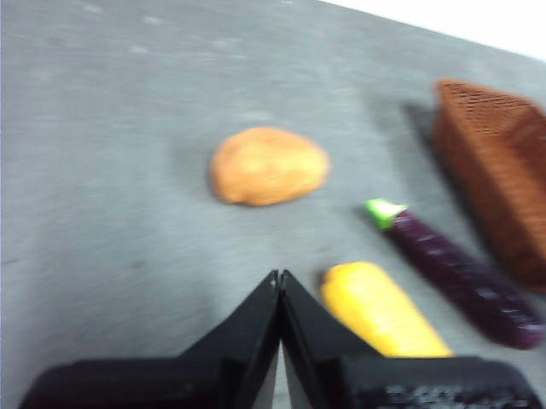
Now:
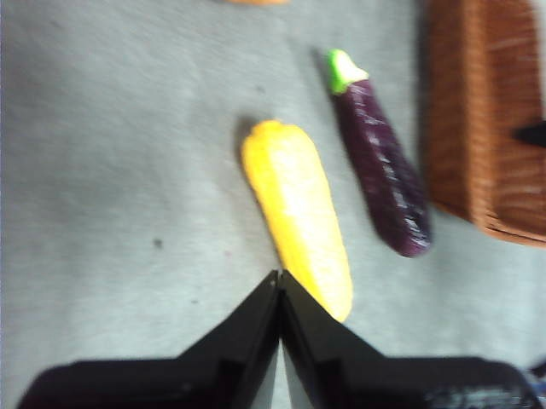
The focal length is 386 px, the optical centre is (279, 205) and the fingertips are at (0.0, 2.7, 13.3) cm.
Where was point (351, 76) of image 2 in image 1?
[391, 212]
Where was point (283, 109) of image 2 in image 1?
[347, 256]
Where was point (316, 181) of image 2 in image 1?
[393, 297]
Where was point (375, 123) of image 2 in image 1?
[428, 238]
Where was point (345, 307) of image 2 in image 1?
out of view
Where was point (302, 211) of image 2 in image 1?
[392, 328]
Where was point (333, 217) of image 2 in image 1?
[423, 326]
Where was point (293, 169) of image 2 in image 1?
[368, 294]
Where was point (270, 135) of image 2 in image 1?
[338, 274]
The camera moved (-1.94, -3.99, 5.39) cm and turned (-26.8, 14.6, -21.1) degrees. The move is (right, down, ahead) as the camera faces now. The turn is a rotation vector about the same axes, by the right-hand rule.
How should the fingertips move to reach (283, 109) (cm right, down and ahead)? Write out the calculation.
In image 1: (347, 256)
Lens distortion: small
Corrected for the turn = (347, 256) rotated by (26.8, -14.6, 21.1) degrees = (260, 77)
Disparity in y = 77 - 109 = -32 px
Pixels from centre = 77 - 205 = -128 px
Depth = (focal length * move down - pixels from centre * move ahead) / disparity = (386 * (-3.99) - (-128) * 5.39) / (-32) = (-1540.14 - (-689.92)) / (-32) = -850.22 / (-32) = 26.6 cm
Right of the camera = (x - centre x) * depth / focal length = (283 - 279) * 26.6 / 386 = 0.3 cm
Down from the camera = (y - centre y) * depth / focal length = (109 - 205) * 26.6 / 386 = -6.6 cm
Offset = (right, down, depth) - fingertips = (0.3, -6.6, 26.6) - (0.0, 2.7, 13.3) = (0.3, -9.3, 13.3) cm
If I closed now, would that point be between the fingertips? no
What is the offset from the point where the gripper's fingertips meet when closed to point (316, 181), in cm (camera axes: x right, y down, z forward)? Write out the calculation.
In image 1: (393, 297)
Lens distortion: small
Corrected for the turn = (393, 297) rotated by (26.8, -14.6, 21.1) degrees = (285, 132)
Disparity in y = 132 - 181 = -49 px
Pixels from centre = 132 - 205 = -73 px
Depth = (focal length * move down - pixels from centre * move ahead) / disparity = (386 * (-3.99) - (-73) * 5.39) / (-49) = (-1540.14 - (-393.47)) / (-49) = -1146.67 / (-49) = 23.4 cm
Right of the camera = (x - centre x) * depth / focal length = (316 - 279) * 23.4 / 386 = 2.2 cm
Down from the camera = (y - centre y) * depth / focal length = (181 - 205) * 23.4 / 386 = -1.5 cm
Offset = (right, down, depth) - fingertips = (2.2, -1.5, 23.4) - (0.0, 2.7, 13.3) = (2.2, -4.2, 10.1) cm
If I closed now, would that point be between the fingertips? no
